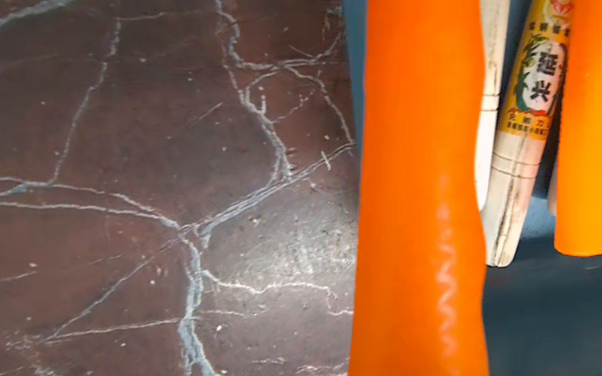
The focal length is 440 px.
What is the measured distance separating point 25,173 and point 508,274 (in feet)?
0.72

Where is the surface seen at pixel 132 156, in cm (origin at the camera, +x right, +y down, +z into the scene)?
(-6.6, -1.3, 20.6)

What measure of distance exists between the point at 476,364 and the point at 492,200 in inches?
5.39

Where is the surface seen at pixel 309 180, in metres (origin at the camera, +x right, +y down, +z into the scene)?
(0.005, -0.003, 0.210)

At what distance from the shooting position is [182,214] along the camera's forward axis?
214 millimetres

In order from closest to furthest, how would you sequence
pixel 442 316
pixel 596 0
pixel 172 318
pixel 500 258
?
pixel 442 316
pixel 596 0
pixel 500 258
pixel 172 318

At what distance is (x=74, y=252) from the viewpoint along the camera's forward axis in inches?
8.57

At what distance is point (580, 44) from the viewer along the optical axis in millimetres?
153

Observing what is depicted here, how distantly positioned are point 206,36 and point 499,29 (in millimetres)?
119

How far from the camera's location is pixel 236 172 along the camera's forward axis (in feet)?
0.69

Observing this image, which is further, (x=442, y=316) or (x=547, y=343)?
(x=547, y=343)

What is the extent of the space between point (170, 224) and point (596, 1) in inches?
7.85

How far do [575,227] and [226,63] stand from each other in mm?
158

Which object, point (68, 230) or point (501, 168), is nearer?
point (501, 168)

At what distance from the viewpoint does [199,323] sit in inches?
9.01

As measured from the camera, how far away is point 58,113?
201 millimetres

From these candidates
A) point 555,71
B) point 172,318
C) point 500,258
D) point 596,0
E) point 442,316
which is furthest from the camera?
point 172,318

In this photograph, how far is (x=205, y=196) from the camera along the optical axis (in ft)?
0.69

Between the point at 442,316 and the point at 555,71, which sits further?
the point at 555,71

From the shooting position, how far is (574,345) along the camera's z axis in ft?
0.58

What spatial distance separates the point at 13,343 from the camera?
0.751ft

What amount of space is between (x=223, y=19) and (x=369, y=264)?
148 mm

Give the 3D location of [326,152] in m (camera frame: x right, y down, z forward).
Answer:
(0.013, -0.015, 0.206)
